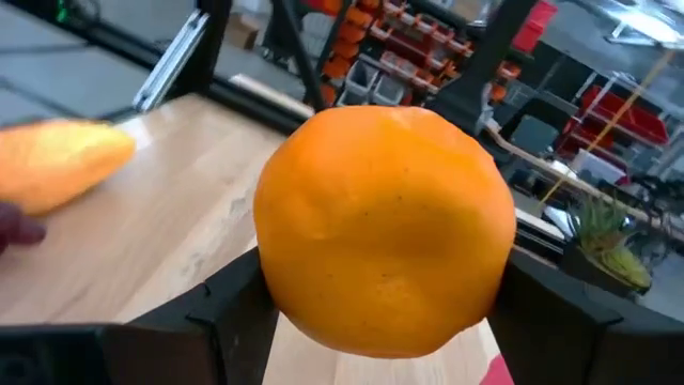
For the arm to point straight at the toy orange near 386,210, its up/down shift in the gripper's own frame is 2.8 cm up.
